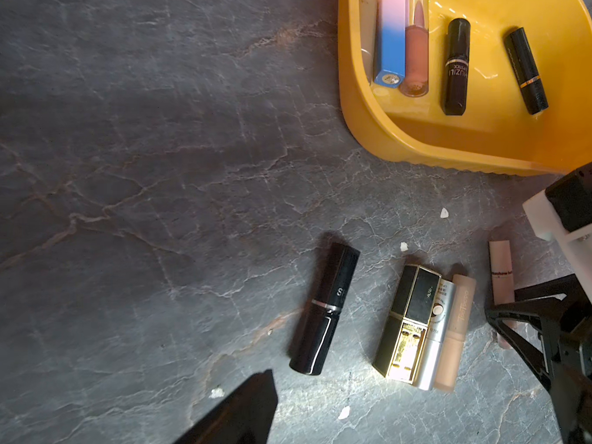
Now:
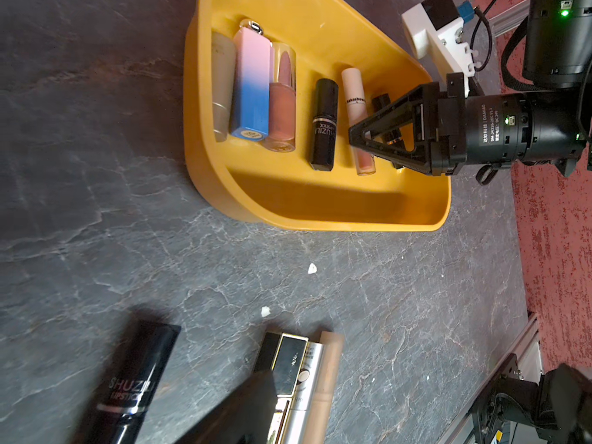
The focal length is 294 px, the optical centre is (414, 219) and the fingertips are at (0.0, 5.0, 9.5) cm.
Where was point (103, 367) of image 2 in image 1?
[291, 268]
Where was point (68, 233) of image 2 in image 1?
[268, 162]
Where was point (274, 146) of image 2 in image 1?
[409, 90]
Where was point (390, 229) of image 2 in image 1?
[528, 166]
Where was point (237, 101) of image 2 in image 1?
[379, 47]
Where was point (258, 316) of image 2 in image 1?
[397, 249]
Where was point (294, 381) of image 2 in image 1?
[429, 313]
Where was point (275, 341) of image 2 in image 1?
[412, 273]
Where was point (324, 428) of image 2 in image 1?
[456, 367]
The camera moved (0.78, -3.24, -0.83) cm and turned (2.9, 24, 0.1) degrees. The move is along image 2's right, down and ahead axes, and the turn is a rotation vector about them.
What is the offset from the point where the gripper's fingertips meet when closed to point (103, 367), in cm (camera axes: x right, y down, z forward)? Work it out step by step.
In image 1: (291, 268)
Lens distortion: small, but non-square pixels can throw off triangulation
Depth ≈ 15.2 cm
Right of the camera ≈ -16.2 cm
Down from the camera ≈ 7.2 cm
From the fingertips = (right, down, depth) − fingertips = (-16.2, 7.2, 15.2) − (0.0, 5.0, 9.5) = (-16.2, 2.2, 5.7) cm
Between the fingers? no
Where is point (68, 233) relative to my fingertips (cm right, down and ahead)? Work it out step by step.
In image 1: (268, 162)
Lens distortion: small, but non-square pixels can throw off triangulation
Depth ≈ 14.6 cm
Right of the camera = (x − centre x) × depth / focal length = (68 − 414) × 14.6 / 294 = -17.2 cm
Down from the camera = (y − centre y) × depth / focal length = (233 − 219) × 14.6 / 294 = 0.7 cm
From the fingertips = (right, down, depth) − fingertips = (-17.2, 0.7, 14.6) − (0.0, 5.0, 9.5) = (-17.2, -4.3, 5.1) cm
Between the fingers? no
